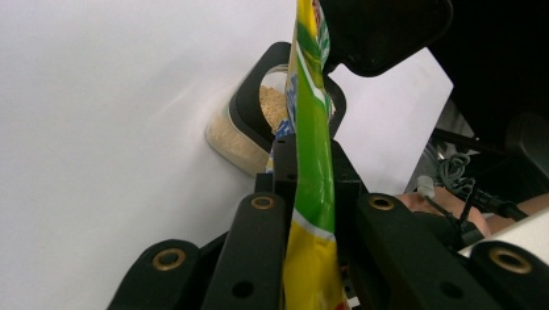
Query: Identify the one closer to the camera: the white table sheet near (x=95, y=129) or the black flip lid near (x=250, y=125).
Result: The black flip lid is closer.
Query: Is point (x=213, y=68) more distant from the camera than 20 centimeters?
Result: Yes.
